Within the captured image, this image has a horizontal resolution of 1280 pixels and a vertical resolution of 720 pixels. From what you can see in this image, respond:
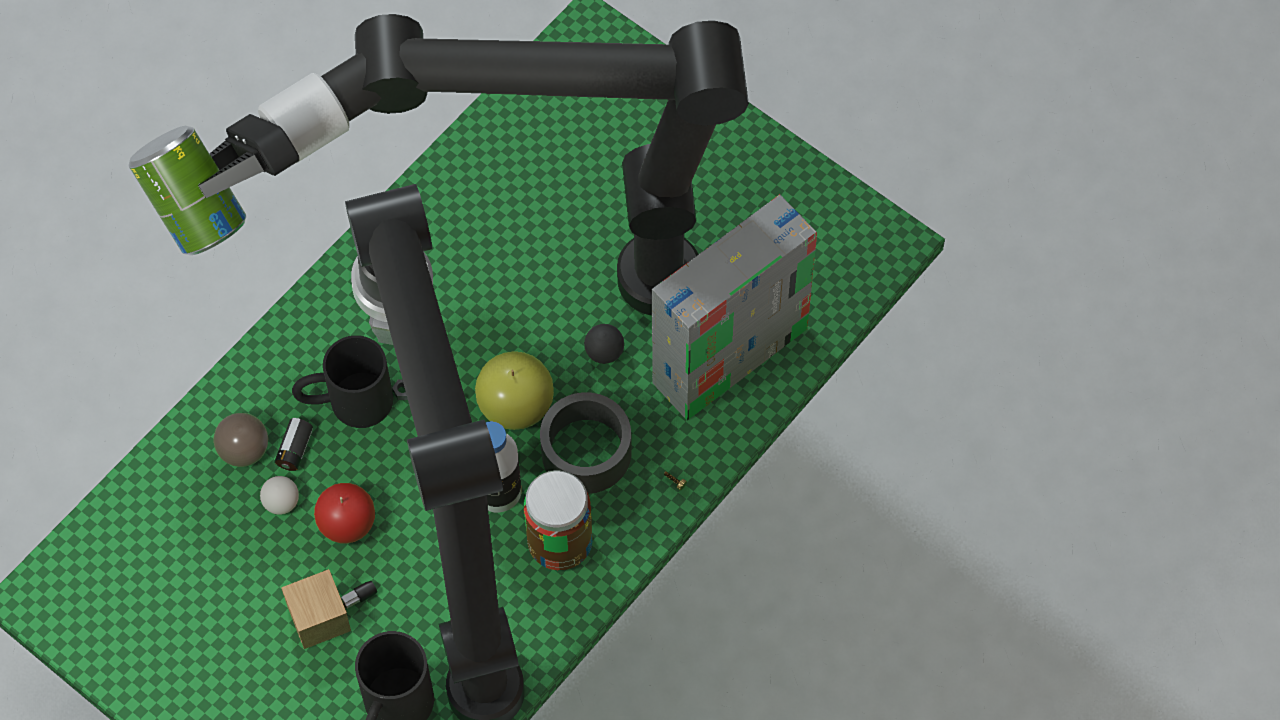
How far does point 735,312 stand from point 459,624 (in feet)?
1.524

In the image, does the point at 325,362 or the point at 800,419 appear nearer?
the point at 325,362

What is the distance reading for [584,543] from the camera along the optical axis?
2999 millimetres

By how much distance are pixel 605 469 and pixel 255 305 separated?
107.2 centimetres

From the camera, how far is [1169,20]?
13.650ft

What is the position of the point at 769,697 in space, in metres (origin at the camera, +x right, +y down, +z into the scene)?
(0.164, 0.428, 3.723)

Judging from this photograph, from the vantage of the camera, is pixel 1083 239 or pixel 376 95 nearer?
pixel 376 95

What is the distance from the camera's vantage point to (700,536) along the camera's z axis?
3.820 meters

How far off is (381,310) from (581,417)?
44.4 cm

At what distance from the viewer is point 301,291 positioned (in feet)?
10.432

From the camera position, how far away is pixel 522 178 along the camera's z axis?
10.628 feet

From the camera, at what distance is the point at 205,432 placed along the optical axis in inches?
122.33

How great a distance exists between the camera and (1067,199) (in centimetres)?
403.5

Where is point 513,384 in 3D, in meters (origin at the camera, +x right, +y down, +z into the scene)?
(-0.131, 0.025, 3.047)

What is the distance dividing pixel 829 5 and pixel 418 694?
160.7cm

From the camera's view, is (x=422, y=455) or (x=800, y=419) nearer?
(x=422, y=455)

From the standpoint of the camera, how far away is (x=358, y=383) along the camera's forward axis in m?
3.127
